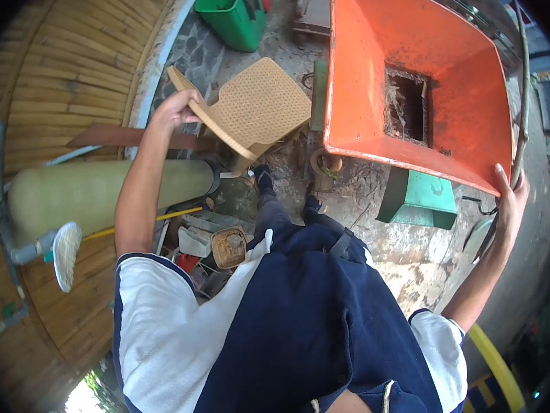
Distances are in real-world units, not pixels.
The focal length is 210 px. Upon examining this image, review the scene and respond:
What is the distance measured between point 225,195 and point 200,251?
1.541 feet

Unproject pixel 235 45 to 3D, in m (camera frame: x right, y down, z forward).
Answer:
(-0.282, -1.175, 1.193)

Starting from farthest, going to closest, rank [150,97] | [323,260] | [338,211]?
1. [338,211]
2. [150,97]
3. [323,260]

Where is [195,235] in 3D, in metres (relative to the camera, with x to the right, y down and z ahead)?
(-0.509, 0.181, 1.274)

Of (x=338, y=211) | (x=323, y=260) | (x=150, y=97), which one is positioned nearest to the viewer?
(x=323, y=260)

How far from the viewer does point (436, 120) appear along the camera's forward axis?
366mm

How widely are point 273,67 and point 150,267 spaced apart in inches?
37.50

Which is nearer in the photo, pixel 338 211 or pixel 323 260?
pixel 323 260

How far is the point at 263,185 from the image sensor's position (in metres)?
1.385

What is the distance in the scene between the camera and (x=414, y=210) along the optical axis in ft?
2.041

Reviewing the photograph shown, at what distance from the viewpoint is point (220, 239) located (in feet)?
4.384

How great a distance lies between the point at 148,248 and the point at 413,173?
2.128 feet

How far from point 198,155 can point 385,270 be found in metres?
1.746

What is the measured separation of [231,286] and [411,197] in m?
0.493

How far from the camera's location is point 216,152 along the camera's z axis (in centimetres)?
151.0

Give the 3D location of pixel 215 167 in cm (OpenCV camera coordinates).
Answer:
(-42.6, -28.5, 147.0)

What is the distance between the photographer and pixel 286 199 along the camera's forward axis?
1.474m

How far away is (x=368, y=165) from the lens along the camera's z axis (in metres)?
1.334

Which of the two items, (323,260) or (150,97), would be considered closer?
(323,260)

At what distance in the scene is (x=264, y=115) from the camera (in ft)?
2.808

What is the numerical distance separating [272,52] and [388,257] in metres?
1.821

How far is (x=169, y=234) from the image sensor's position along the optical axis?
1374 millimetres

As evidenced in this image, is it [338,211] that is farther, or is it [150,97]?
[338,211]
